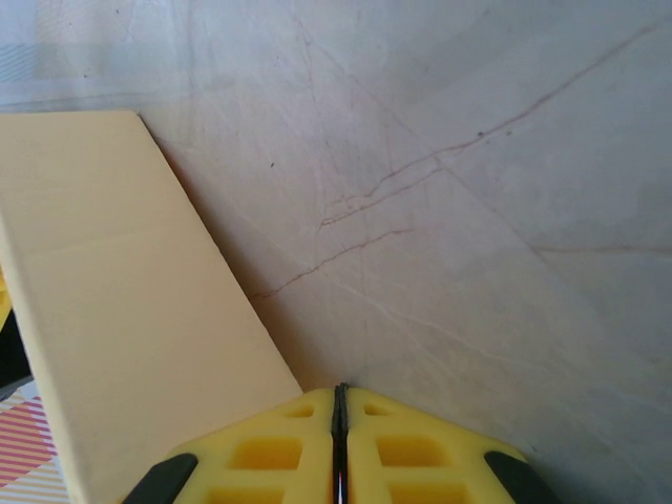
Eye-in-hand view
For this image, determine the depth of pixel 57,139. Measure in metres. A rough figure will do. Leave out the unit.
0.11
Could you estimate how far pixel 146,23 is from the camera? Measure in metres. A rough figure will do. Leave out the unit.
0.10
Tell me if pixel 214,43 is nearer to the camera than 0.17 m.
yes
